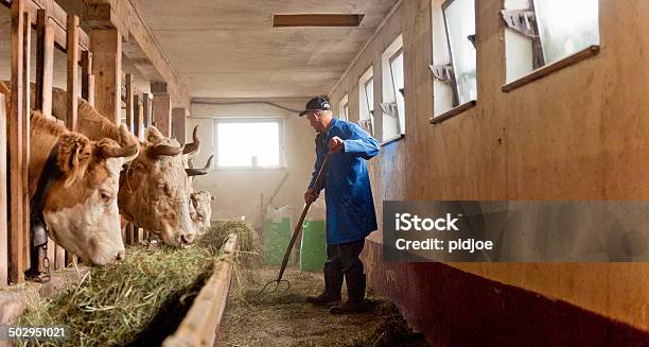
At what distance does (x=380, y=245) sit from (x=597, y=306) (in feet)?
16.5

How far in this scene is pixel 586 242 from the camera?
8.86ft

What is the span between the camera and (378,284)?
7652mm

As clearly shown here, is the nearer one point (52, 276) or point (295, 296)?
point (52, 276)

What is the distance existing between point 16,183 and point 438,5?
11.5 ft

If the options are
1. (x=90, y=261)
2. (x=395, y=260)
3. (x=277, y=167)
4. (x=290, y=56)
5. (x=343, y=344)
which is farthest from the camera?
(x=277, y=167)

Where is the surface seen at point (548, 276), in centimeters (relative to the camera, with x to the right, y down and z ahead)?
(107, 49, 304)

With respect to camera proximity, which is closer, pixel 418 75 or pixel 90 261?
pixel 90 261

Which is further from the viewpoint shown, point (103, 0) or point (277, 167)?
point (277, 167)

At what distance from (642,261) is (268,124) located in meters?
12.2

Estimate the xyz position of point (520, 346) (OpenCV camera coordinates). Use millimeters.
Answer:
(1038, 917, 3361)

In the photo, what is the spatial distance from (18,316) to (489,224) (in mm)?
2580

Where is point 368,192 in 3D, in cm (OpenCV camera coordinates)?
(45, 19, 642)

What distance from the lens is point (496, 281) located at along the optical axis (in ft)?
12.2

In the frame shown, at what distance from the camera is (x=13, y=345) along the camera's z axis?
8.61ft

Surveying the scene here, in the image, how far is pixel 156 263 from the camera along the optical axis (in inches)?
126

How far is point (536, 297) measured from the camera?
3168mm

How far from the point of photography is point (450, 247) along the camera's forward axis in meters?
4.69

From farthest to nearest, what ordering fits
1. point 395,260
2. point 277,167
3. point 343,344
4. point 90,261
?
point 277,167 > point 395,260 > point 343,344 > point 90,261

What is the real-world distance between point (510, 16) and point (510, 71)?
1.03 feet

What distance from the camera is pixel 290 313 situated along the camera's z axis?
245 inches

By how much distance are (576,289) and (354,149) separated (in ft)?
10.9

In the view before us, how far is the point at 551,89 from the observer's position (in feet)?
9.80
